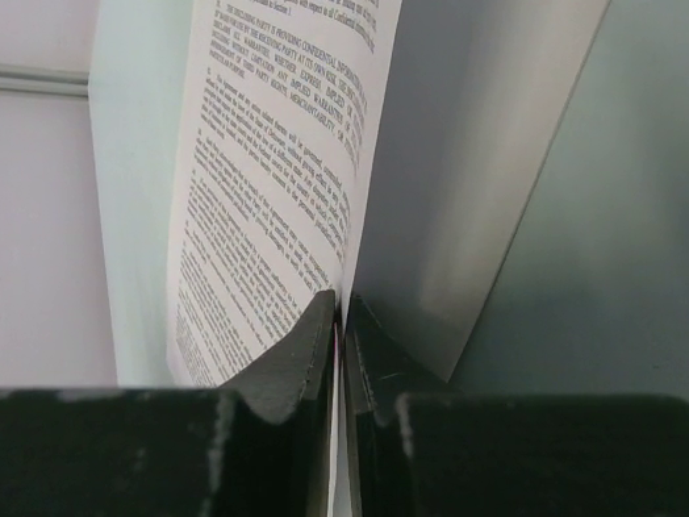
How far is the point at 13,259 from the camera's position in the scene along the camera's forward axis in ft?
2.167

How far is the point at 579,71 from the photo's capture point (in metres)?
0.089

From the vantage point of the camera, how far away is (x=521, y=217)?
102 millimetres

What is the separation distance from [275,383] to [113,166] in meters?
0.562

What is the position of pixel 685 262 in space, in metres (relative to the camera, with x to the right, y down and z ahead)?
(0.052, 0.001, 0.077)

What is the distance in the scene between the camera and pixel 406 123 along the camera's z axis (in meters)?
0.124

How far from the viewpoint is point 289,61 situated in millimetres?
184

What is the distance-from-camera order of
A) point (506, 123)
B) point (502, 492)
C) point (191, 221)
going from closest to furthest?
point (502, 492) → point (506, 123) → point (191, 221)

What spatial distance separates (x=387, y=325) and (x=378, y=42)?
0.075 meters

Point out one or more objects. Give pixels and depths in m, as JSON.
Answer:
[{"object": "printed sheet", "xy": [278, 126], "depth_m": 0.193}, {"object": "plain white folder", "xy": [468, 126], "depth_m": 0.111}, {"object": "table", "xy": [652, 259], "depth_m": 0.081}]

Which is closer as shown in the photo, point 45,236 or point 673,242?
point 673,242

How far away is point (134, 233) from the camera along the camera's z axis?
1.596 ft

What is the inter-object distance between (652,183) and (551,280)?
0.025 m

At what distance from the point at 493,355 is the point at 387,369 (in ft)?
0.109

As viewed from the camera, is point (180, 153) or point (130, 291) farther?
point (130, 291)

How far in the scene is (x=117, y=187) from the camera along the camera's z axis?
556 mm

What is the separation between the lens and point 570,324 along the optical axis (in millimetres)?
95

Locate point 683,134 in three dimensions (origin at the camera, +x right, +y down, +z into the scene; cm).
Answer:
(5.1, -1.8, 7.6)
